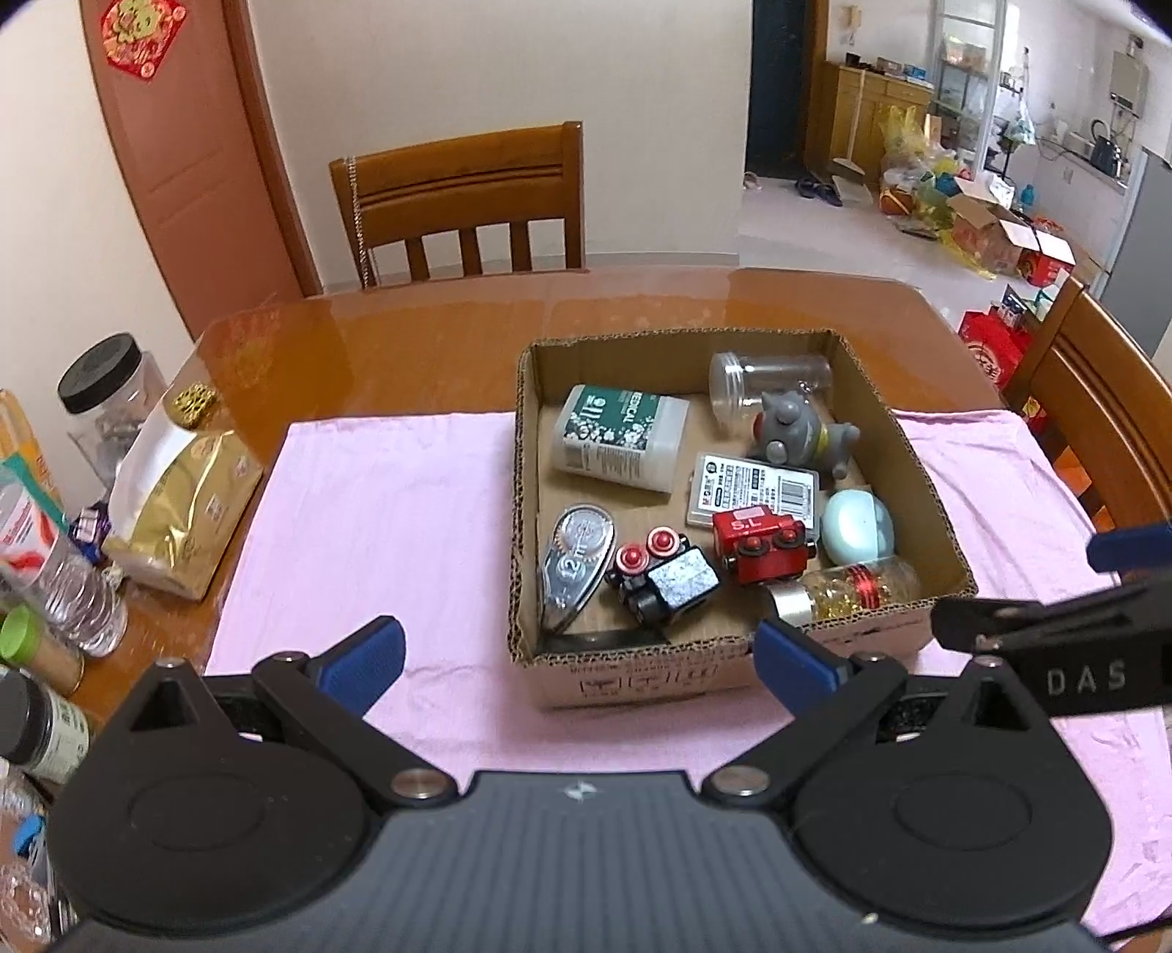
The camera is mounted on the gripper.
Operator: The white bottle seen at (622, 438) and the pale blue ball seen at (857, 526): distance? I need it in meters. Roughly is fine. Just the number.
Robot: 0.16
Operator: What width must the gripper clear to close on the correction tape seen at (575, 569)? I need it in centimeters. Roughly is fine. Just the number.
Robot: 4
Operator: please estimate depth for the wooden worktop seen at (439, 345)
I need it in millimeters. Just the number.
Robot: 517
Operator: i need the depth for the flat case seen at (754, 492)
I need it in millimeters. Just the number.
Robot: 341
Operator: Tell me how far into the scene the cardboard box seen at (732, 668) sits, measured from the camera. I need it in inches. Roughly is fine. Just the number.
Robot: 10
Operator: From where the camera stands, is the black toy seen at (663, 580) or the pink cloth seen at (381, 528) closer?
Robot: black toy
